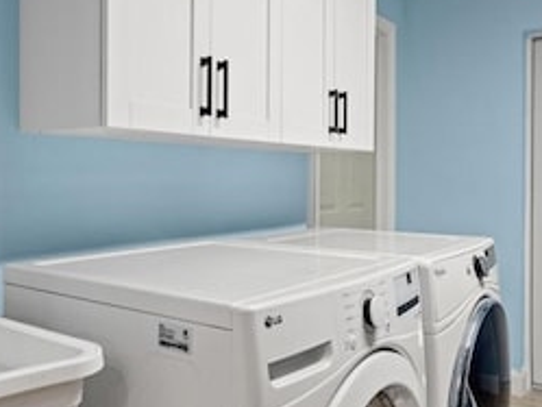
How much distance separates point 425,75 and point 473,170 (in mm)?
672

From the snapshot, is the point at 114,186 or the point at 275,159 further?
the point at 275,159

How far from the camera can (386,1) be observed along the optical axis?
3650 millimetres

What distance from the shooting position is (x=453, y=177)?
12.1ft

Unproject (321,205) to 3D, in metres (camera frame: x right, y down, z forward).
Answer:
(0.25, 0.01, 3.06)

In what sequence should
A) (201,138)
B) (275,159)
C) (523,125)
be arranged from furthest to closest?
1. (523,125)
2. (275,159)
3. (201,138)

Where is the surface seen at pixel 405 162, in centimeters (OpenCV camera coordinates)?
(85, -27, 386)

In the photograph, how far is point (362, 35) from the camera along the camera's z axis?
2381mm

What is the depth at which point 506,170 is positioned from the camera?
11.6 feet

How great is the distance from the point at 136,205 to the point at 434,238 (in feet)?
3.43

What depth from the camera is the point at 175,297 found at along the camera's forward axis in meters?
1.11

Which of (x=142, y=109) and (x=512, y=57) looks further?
(x=512, y=57)

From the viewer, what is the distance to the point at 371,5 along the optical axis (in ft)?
7.92

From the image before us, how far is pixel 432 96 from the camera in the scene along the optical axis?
376cm

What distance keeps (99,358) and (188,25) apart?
90cm

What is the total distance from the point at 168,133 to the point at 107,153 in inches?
13.3

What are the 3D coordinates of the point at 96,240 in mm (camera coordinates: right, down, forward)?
(-519, 108, 1768)

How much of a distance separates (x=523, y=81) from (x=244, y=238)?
211cm

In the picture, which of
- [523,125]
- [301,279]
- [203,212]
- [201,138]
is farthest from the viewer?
[523,125]

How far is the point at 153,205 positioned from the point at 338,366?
98cm

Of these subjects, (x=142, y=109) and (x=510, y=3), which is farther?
(x=510, y=3)

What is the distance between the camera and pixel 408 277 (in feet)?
4.89

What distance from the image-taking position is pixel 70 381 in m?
0.96
